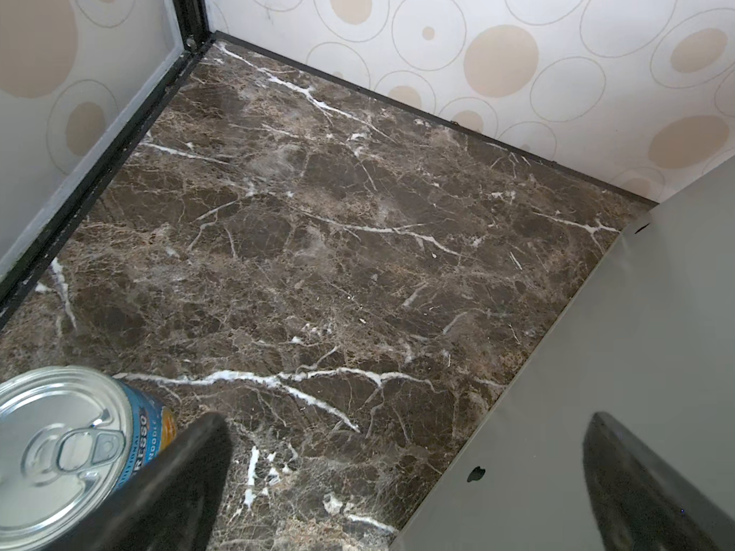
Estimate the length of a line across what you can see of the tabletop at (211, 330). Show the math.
Physical span ≈ 40.7 cm
Edge pixels: (76, 229), (428, 492)
Span in the image = √((428 - 76)² + (492 - 229)²) = 439 px
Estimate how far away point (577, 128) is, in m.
0.59
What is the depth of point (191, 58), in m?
0.51
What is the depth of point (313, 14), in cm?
50.3
